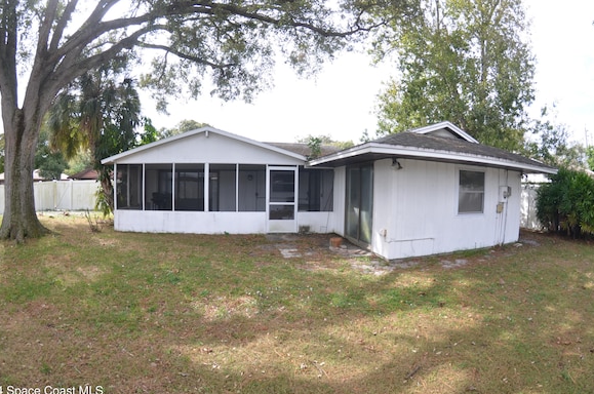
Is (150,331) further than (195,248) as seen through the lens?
No

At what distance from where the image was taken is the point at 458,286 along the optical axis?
21.8 feet

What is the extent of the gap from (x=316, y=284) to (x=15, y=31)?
9857mm

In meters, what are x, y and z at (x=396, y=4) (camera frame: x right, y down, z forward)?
(2.69, -5.21, 10.51)

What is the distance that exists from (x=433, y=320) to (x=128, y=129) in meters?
12.2

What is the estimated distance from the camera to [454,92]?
17390 mm

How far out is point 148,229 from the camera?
39.1ft

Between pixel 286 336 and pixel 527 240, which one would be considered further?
pixel 527 240

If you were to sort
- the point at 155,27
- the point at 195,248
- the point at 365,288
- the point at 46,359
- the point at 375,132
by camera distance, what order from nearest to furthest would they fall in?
the point at 46,359 → the point at 365,288 → the point at 195,248 → the point at 155,27 → the point at 375,132

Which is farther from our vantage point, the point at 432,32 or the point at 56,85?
the point at 432,32

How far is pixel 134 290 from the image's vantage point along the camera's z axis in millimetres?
6163

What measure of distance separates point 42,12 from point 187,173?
6002 mm

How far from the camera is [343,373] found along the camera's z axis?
395 cm

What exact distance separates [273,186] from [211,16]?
5.48m

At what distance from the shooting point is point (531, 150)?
17.9 metres

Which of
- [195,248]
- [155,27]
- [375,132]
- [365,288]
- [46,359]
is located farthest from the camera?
[375,132]

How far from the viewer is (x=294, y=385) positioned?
3752mm

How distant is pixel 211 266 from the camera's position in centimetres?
768

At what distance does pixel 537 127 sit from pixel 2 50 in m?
19.9

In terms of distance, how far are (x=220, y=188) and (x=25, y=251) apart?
7.04m

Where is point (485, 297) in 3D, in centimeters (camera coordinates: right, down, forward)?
(297, 157, 617)

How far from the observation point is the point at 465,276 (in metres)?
7.27

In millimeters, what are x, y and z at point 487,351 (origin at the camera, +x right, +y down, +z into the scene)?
(2132, 1725, 4388)
